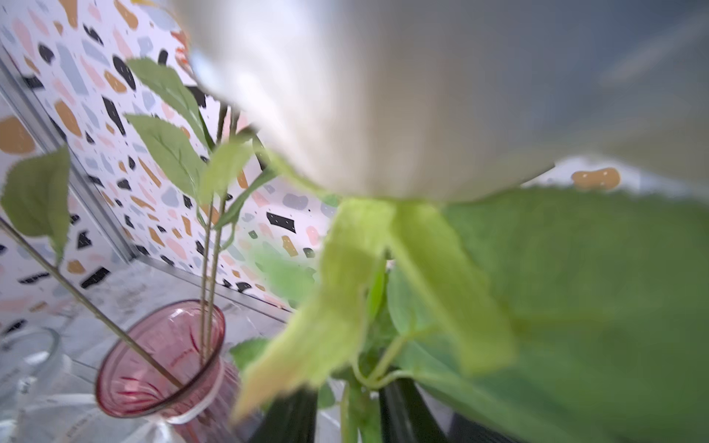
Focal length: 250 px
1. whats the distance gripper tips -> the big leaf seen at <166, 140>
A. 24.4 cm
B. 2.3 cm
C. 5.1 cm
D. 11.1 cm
A.
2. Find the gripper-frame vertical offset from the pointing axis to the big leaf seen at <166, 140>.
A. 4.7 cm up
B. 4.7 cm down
A.
